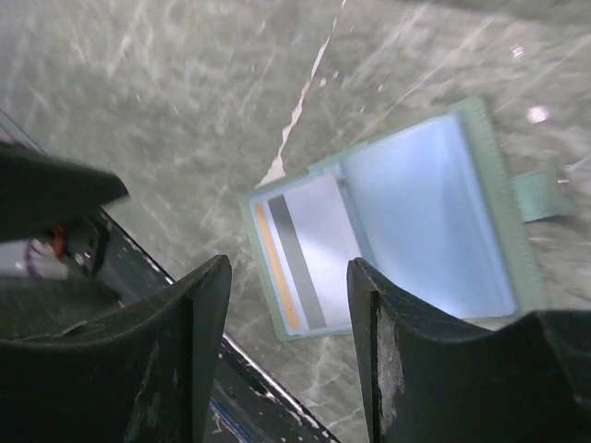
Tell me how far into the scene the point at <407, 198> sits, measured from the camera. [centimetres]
It's 19 centimetres away.
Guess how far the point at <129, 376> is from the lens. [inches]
Roughly 3 inches from the viewpoint.
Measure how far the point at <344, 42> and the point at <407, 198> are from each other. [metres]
About 0.09 metres, straight-line.
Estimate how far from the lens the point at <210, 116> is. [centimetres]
About 26 centimetres from the camera.
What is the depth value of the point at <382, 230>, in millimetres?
Somewhere near 203 millimetres.
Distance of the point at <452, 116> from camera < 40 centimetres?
Yes.
